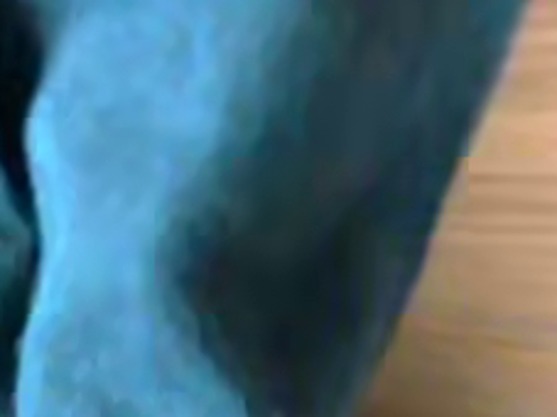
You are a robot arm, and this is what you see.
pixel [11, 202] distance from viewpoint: 11 centimetres
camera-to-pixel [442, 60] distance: 10 centimetres
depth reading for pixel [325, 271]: 10 centimetres
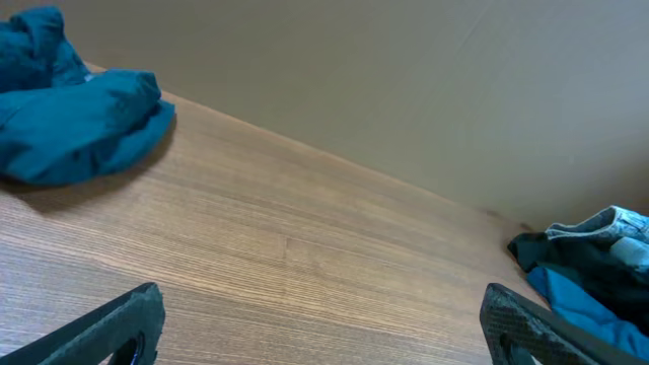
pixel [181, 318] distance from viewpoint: 25 centimetres
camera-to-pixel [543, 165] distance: 69 centimetres
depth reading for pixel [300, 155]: 58 centimetres
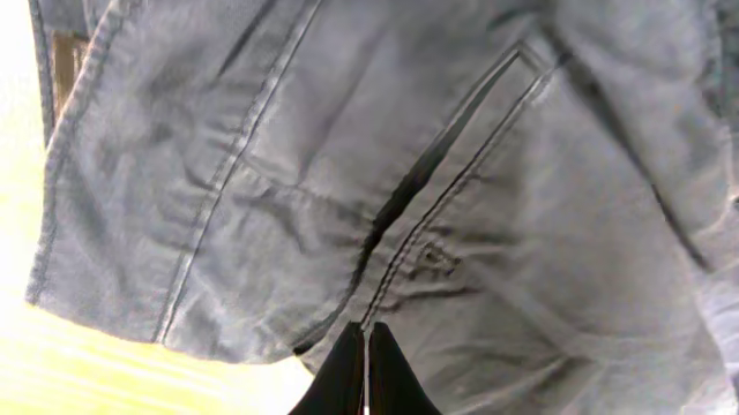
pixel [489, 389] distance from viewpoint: 18 centimetres
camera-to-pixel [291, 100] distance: 13 centimetres
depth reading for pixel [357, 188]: 14 centimetres
